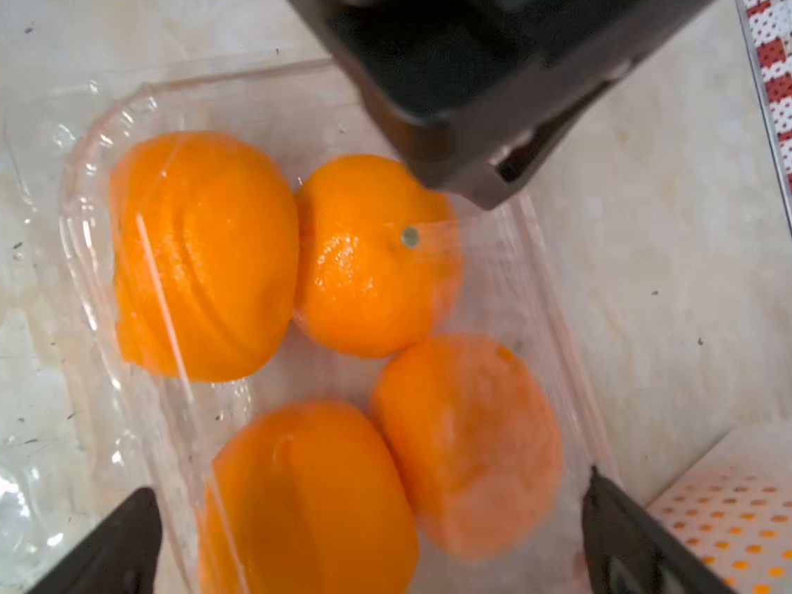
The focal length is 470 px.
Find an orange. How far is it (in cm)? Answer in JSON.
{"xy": [315, 513], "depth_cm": 14.6}
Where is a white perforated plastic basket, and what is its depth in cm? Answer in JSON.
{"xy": [787, 501], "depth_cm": 20.5}
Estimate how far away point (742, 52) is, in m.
0.37
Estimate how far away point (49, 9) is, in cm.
18.8
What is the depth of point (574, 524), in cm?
24.5
